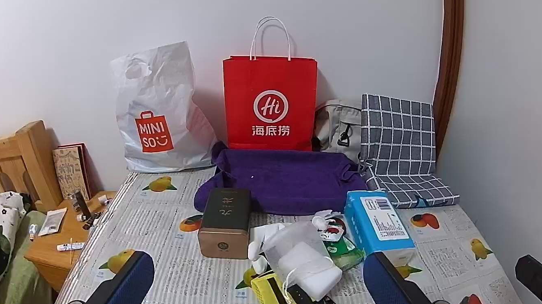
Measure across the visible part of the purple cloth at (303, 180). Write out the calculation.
Real span ~ 34.5 cm
Opposite edges: (213, 176), (364, 183)
Apparent span = sqrt((364 - 213)**2 + (183 - 176)**2) = 151 px
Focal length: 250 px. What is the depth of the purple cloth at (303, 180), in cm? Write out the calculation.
Distance from the camera = focal length * real span / apparent span = 250 * 34.5 / 151 = 57.1 cm
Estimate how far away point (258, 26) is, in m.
0.59
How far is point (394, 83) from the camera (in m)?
0.68
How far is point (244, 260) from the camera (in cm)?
41.3
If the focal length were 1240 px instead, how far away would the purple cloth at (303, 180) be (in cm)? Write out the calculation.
Distance from the camera = focal length * real span / apparent span = 1240 * 34.5 / 151 = 283.3 cm
